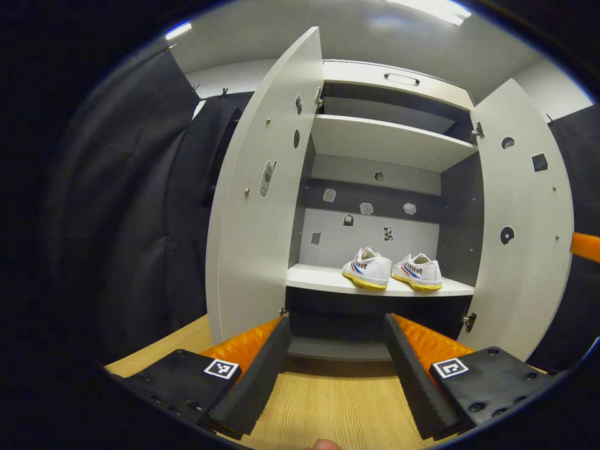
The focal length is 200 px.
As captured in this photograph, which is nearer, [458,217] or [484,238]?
[484,238]

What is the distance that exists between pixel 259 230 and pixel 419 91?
0.60 meters

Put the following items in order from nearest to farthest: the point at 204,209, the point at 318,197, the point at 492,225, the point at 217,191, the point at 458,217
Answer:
the point at 217,191, the point at 492,225, the point at 458,217, the point at 318,197, the point at 204,209

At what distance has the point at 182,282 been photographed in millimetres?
859

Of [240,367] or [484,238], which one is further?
[484,238]

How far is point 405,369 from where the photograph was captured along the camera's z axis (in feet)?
0.22

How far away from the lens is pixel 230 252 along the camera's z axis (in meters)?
0.16

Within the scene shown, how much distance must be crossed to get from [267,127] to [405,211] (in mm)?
555

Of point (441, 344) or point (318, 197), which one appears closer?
point (441, 344)

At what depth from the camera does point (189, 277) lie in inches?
35.16

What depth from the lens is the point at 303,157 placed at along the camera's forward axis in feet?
1.22

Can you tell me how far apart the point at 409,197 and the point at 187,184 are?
3.227ft

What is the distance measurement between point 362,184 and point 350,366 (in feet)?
2.17

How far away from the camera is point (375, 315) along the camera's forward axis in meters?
0.62

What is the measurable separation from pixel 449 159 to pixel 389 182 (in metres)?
0.22

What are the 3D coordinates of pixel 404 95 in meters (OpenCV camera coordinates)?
(0.276, -0.437, 0.405)

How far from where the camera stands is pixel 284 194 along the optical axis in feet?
0.98

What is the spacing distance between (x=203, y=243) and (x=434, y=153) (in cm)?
108.5

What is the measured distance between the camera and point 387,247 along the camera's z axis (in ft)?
1.95

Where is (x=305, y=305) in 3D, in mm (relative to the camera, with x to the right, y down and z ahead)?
(11, 319, 651)

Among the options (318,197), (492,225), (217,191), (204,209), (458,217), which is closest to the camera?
(217,191)

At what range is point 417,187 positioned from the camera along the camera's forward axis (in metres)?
0.59

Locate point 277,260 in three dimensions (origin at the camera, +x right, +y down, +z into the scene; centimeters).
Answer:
(-3.6, 6.2, 30.1)
